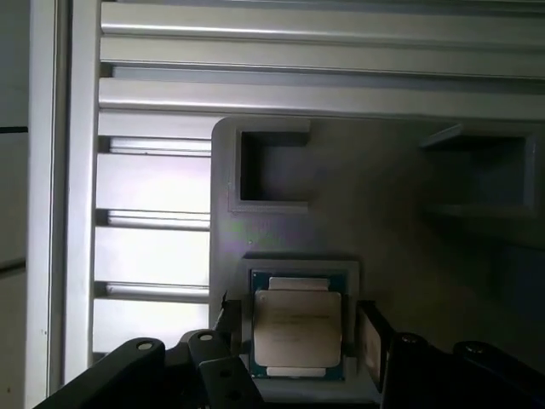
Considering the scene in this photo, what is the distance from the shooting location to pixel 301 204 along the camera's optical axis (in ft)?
0.45

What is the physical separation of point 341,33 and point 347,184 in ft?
0.27

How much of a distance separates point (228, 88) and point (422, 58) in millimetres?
105

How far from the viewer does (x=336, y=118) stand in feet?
0.59

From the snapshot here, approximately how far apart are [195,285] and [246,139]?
86 mm

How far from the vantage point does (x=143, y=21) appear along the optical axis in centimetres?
17.8

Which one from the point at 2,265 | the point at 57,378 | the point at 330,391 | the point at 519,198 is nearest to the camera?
the point at 519,198

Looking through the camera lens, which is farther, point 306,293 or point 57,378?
point 57,378

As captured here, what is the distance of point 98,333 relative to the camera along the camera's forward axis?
0.18 metres

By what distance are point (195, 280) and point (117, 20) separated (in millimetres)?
146

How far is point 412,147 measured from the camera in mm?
173

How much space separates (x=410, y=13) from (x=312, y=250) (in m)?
0.14

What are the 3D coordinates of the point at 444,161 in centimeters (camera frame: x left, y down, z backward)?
(-8.9, -2.4, -17.3)

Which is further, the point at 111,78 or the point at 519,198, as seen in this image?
the point at 111,78

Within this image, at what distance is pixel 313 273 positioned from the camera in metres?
0.17

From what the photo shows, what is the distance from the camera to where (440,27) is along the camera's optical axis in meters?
0.18

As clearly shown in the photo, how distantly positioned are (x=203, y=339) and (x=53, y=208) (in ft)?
0.42

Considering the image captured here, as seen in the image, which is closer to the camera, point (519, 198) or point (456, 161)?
point (519, 198)

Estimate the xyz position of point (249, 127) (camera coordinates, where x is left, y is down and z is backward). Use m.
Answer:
(0.010, -0.033, -0.138)

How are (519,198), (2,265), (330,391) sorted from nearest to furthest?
(519,198), (330,391), (2,265)

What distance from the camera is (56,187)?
18.2cm

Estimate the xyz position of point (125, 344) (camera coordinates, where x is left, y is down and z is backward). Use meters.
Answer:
(0.044, 0.041, -0.100)

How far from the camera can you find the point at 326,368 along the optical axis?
0.543 ft
